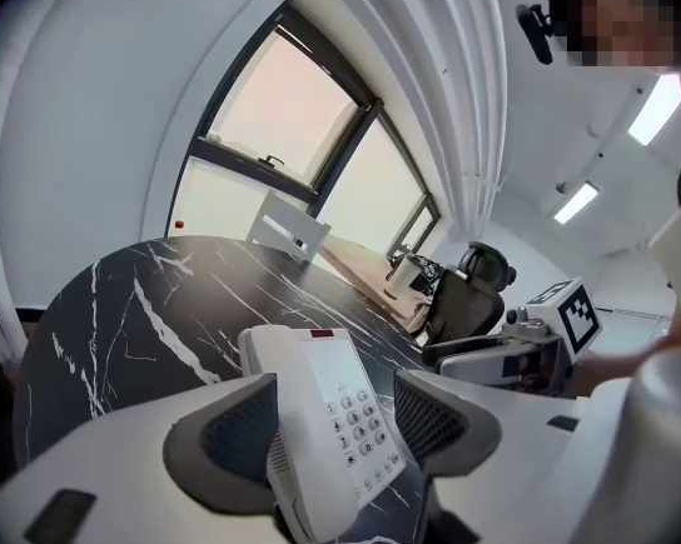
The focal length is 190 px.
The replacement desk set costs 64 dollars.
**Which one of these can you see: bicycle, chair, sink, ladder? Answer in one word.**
Chair

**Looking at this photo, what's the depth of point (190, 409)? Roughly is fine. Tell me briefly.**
Somewhere near 45 millimeters.

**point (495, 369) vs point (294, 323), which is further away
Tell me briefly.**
I'd go with point (294, 323).

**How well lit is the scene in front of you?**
The scene is brightly lit, with ceiling lights on and pale light at the windows.

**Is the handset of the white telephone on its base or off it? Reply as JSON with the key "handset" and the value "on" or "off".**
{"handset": "on"}

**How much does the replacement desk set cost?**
The replacement desk set costs 64 dollars.

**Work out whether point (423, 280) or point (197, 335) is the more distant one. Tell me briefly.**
Point (423, 280) is the more distant one.

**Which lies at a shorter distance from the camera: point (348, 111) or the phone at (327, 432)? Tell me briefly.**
Going with the phone at (327, 432).

